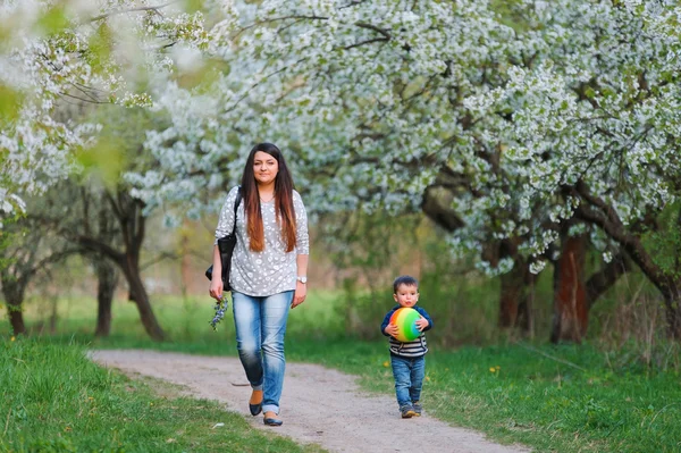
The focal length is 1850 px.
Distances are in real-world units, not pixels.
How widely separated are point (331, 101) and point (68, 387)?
10.8 meters

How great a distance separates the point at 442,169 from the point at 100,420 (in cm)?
1605

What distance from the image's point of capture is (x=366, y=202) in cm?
3247

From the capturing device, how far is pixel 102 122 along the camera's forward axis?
105ft

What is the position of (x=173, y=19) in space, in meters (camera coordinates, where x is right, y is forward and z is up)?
(-1.56, 17.29, 1.93)

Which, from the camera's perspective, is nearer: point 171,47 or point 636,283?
point 171,47

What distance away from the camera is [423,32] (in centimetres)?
2323

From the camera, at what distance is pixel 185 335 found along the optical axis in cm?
4220

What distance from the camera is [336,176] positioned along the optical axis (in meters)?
32.1

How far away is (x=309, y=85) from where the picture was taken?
1042 inches

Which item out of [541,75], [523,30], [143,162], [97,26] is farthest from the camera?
[143,162]

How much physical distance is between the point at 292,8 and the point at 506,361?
21.8 ft

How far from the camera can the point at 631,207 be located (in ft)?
75.7

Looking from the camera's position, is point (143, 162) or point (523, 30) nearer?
point (523, 30)

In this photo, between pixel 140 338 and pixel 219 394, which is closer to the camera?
pixel 219 394

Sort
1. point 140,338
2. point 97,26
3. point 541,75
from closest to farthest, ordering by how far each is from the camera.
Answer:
point 97,26, point 541,75, point 140,338

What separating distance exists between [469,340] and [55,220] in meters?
8.70

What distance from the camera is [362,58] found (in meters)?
24.2

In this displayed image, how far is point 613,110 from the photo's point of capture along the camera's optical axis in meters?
21.3

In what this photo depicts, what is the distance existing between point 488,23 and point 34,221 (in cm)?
1517

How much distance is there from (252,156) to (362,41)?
10.6 m

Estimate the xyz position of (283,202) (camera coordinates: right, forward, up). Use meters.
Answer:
(-0.45, 14.53, 0.19)

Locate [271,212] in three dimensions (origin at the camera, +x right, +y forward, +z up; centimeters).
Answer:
(-54, 1448, 11)
